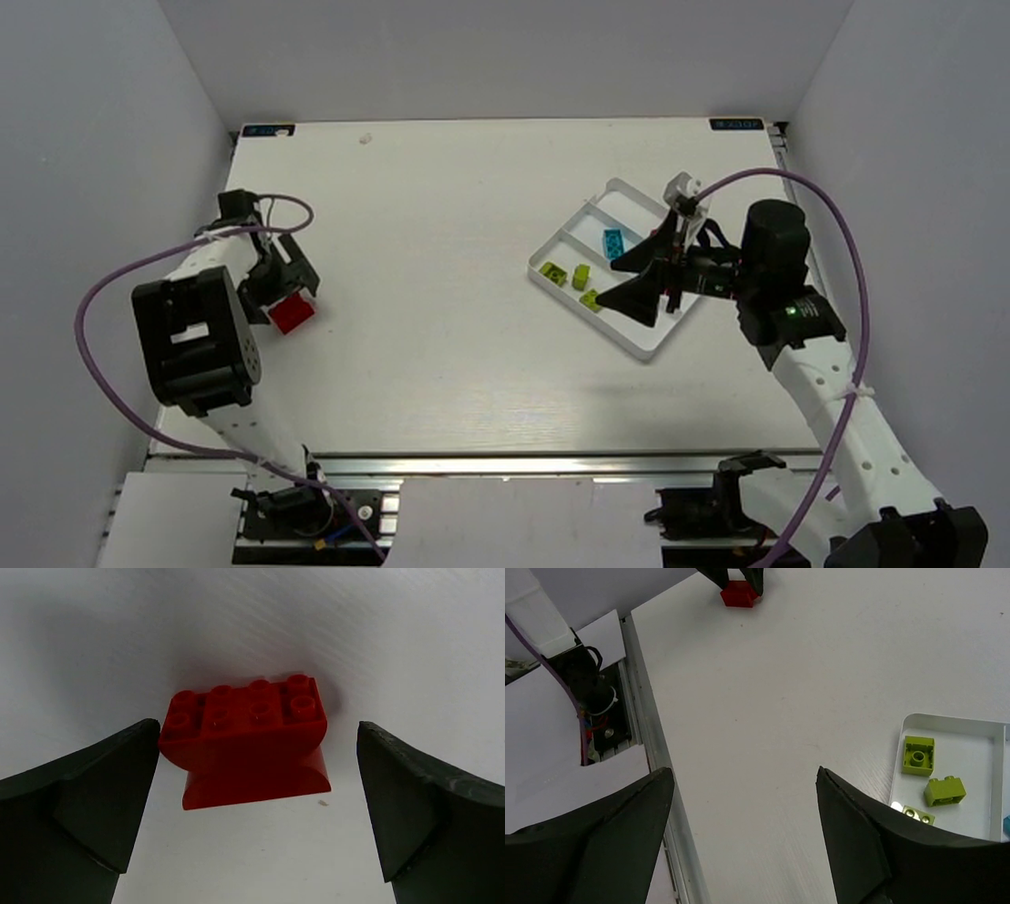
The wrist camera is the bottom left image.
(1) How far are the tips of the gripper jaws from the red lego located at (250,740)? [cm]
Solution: Around 1.7 cm.
